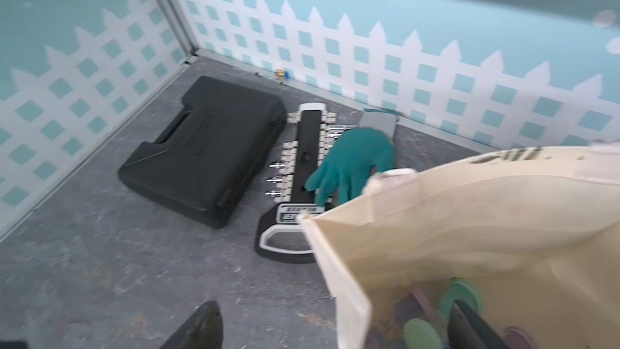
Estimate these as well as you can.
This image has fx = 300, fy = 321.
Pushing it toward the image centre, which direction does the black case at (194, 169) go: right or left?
right
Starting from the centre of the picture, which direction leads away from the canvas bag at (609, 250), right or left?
left
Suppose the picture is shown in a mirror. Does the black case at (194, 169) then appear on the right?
yes
